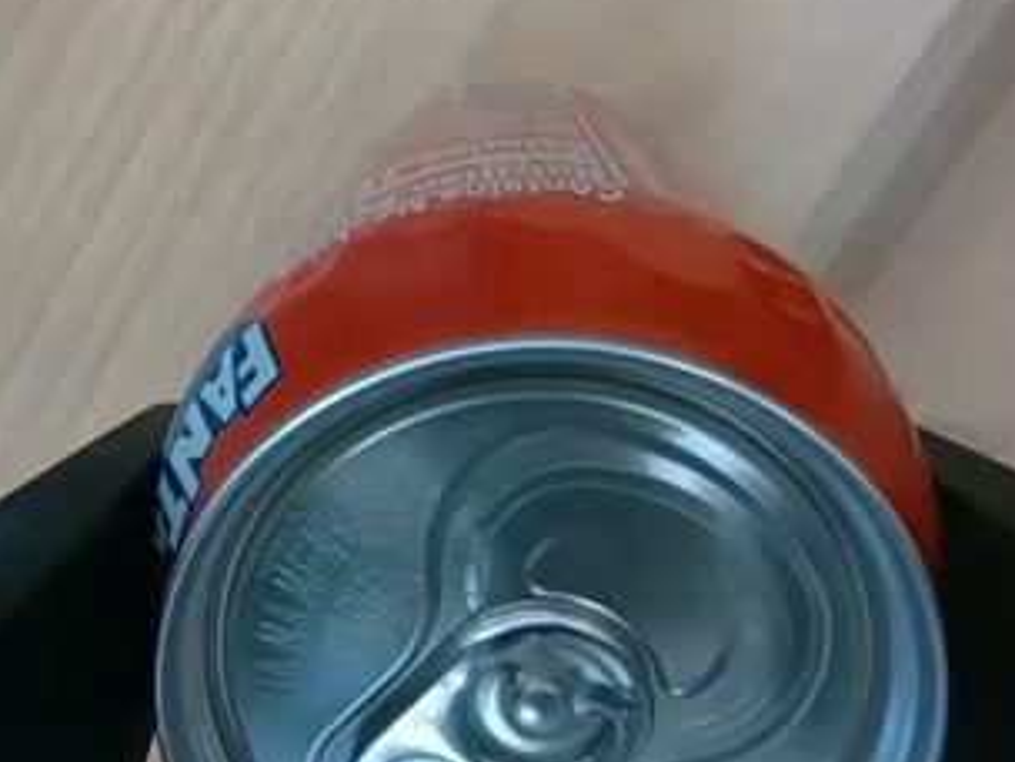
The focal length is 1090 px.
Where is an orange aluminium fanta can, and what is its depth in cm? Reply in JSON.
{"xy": [552, 529], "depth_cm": 7.4}
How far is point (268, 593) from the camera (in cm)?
7.5
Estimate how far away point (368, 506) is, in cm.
7.4
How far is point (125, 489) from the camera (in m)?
0.085
